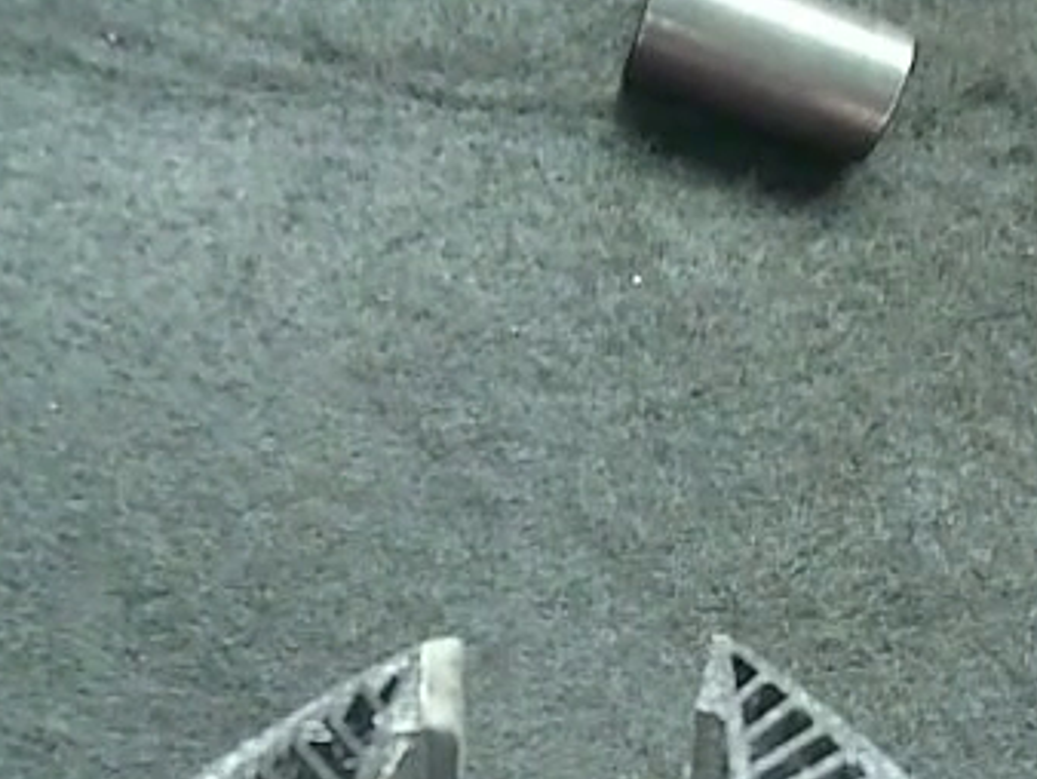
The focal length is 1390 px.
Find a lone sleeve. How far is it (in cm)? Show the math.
Pixel: (774, 47)
Edge pixels: (642, 13), (896, 105)
Span in the image = √((896 − 642)² + (105 − 13)²) = 270 px
Real span ≈ 3.3 cm
Distance = focal length × real span / span in the image = 1390 × 3.3 / 270 = 17.0 cm
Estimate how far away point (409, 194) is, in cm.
16.9
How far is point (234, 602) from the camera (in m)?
0.15
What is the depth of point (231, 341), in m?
0.16
